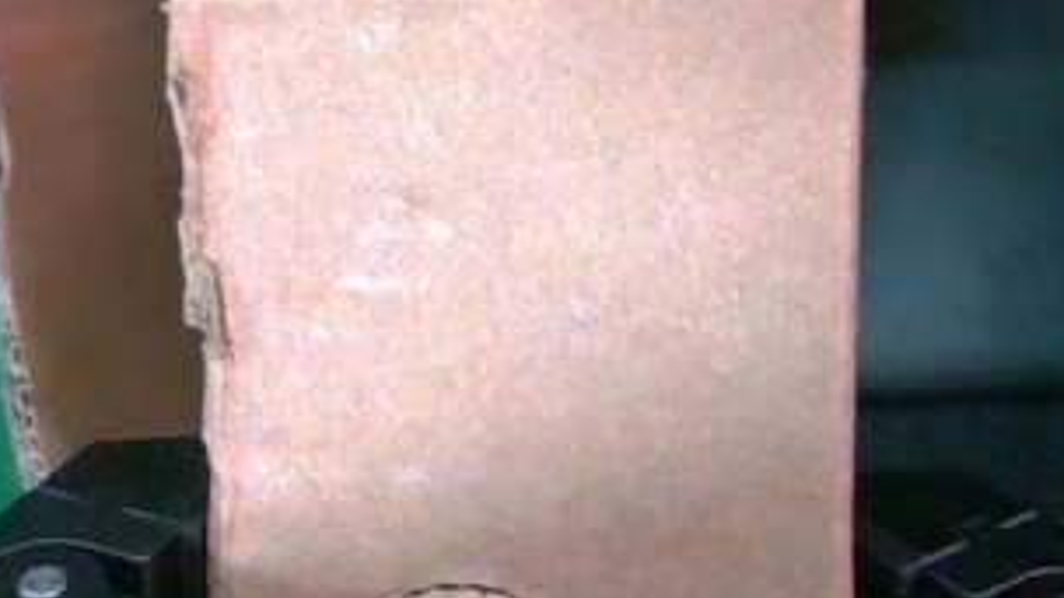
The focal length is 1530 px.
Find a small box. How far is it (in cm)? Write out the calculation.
Position in the image: (505, 190)
Opposite edges: (187, 279), (855, 279)
Apparent span = 855 − 187 = 668 px
Actual span ≈ 5.5 cm
Depth = focal length × actual span ÷ apparent span = 1530 × 5.5 ÷ 668 = 12.6 cm
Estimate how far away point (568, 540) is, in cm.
12.9
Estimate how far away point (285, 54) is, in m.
0.126
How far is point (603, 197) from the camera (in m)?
0.123
